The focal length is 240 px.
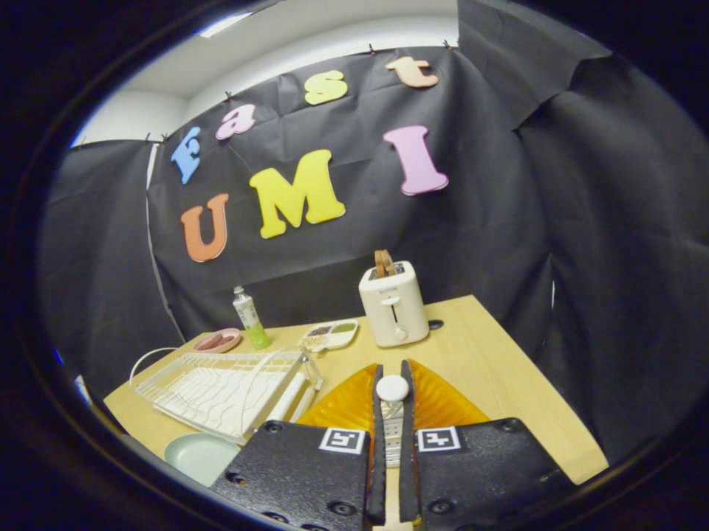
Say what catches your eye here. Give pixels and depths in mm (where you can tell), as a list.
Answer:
- green bottle (249, 317): 602 mm
- white wire dish rack (225, 391)
- wooden table (491, 369): 290 mm
- pale green plate (199, 455)
- spoon (392, 389)
- divided tray (331, 335): 600 mm

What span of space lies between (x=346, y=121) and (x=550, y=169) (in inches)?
26.22

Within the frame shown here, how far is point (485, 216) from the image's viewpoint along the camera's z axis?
0.619 metres

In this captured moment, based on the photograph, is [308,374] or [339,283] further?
[339,283]

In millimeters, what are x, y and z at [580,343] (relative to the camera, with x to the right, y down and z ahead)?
(681, 279, 435)

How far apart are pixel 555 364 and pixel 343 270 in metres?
0.875

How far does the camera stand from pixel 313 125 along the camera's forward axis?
0.674 metres

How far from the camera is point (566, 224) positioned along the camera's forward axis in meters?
0.463

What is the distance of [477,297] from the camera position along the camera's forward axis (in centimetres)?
66.0

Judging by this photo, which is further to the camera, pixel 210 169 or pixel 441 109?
pixel 210 169

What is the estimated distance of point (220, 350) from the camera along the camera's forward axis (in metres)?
0.593

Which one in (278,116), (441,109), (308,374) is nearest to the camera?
(308,374)

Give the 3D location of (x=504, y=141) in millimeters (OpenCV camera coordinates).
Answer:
(452, -471, 545)

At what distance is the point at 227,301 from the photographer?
832mm

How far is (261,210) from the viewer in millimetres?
753

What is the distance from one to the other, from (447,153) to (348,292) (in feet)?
1.930

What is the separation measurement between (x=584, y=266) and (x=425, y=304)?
1.681ft

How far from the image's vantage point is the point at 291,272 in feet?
2.504
